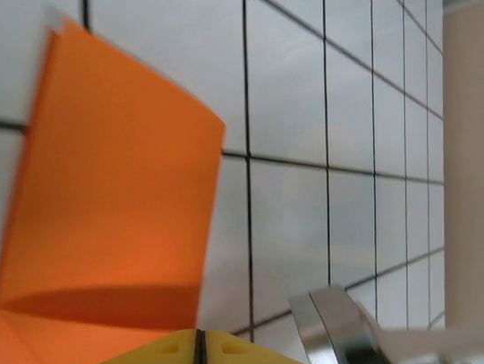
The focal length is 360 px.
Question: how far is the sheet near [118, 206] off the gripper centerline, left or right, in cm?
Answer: About 3.4 cm left, I think.

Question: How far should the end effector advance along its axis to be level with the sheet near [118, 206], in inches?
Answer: 2.6 in.

